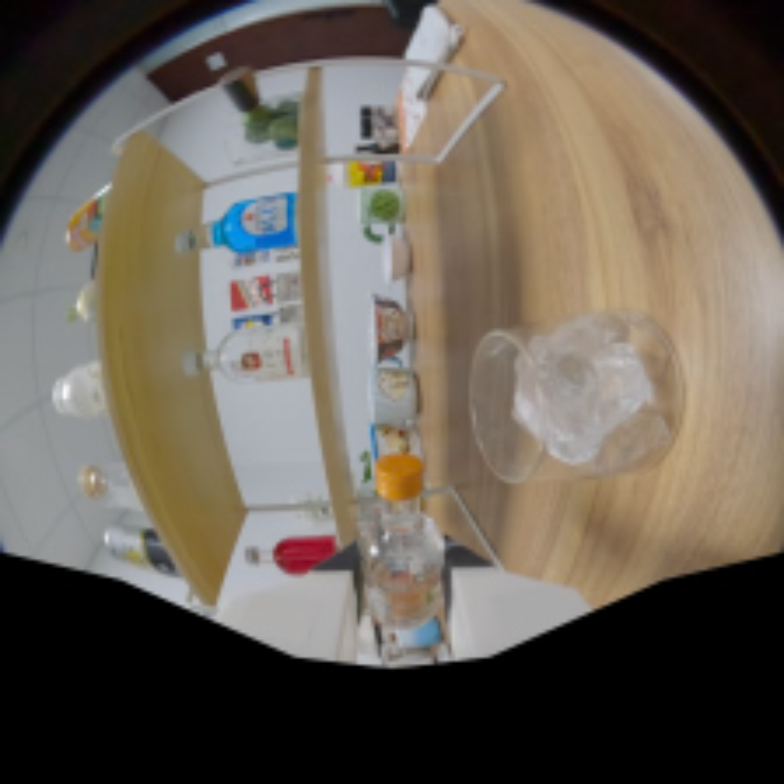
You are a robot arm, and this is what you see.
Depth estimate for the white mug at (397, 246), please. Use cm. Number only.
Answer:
53.8
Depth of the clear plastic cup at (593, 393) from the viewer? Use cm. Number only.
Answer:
9.1
